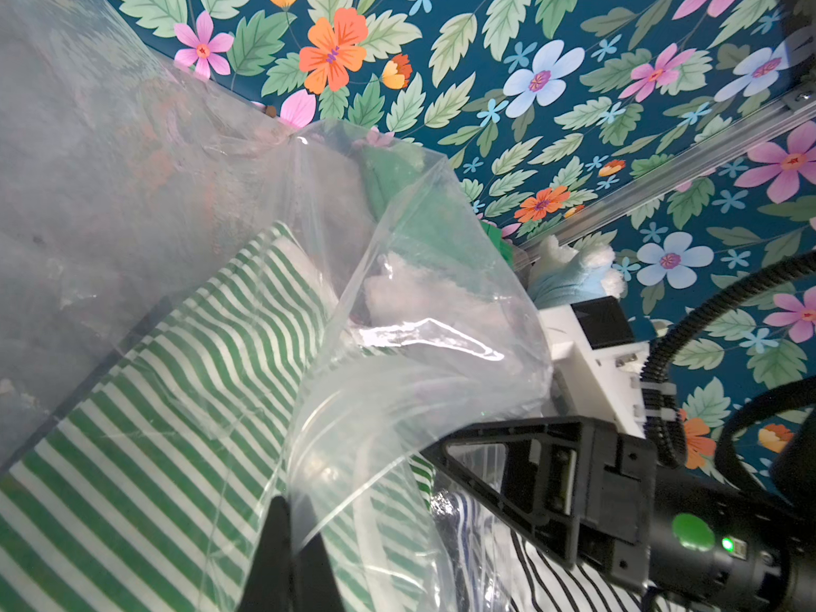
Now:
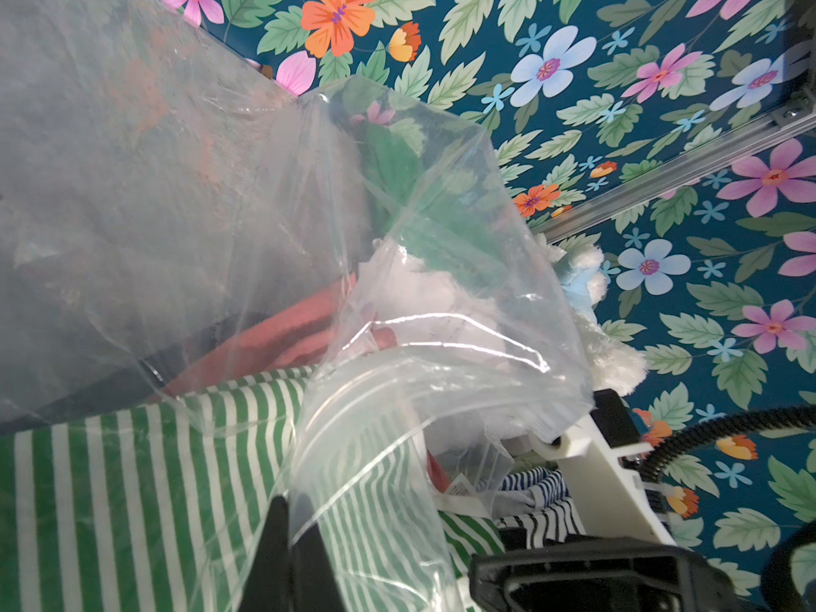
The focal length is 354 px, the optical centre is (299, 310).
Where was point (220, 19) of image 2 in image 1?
[226, 71]
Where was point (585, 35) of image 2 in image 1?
[572, 46]
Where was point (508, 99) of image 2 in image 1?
[503, 112]
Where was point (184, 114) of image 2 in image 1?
[196, 159]
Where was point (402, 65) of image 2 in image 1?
[396, 92]
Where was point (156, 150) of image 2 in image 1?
[173, 194]
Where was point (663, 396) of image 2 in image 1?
[696, 392]
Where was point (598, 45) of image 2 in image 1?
[586, 54]
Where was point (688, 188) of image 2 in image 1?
[703, 178]
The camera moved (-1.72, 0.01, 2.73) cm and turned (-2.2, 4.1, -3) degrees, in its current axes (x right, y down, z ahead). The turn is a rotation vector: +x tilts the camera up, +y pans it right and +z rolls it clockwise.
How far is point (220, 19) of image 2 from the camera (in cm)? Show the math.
In image 1: (226, 71)
Lens distortion: small, but non-square pixels can throw off triangulation
Depth ≈ 33.6 cm
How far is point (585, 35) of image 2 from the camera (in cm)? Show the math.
In image 1: (572, 46)
Lens distortion: small, but non-square pixels can throw off triangulation
Depth ≈ 38.3 cm
